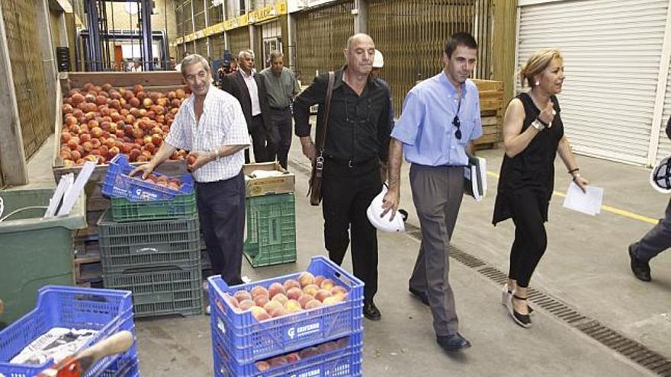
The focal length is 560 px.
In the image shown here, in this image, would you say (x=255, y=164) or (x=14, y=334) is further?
(x=255, y=164)

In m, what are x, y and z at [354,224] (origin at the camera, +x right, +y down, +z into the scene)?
(0.12, 0.22, 3.54)

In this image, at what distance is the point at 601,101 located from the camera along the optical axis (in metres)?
8.51

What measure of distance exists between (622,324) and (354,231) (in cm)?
175

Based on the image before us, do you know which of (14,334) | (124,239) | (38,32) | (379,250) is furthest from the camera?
(38,32)

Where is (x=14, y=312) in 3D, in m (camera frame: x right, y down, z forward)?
(-1.58, 0.61, 2.78)

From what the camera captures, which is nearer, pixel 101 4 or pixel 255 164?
pixel 255 164

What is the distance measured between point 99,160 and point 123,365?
2544mm

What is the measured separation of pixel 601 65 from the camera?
840 cm

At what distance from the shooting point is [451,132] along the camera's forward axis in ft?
10.2

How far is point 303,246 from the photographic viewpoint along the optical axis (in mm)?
4984

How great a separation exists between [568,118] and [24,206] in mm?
8298

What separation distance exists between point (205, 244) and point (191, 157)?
699mm

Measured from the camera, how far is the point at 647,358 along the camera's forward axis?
3102mm

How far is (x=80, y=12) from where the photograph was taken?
2014 centimetres

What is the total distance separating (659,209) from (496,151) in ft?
12.3

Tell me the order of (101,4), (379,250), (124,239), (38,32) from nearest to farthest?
(124,239)
(379,250)
(38,32)
(101,4)

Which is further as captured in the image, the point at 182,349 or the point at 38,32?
the point at 38,32

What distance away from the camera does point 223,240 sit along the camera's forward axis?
3.59 m

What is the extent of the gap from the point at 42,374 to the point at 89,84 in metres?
4.74

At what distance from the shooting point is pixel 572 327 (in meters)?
3.46

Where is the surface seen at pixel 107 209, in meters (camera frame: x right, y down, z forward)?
(-1.49, 0.13, 3.68)

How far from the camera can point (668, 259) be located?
175 inches
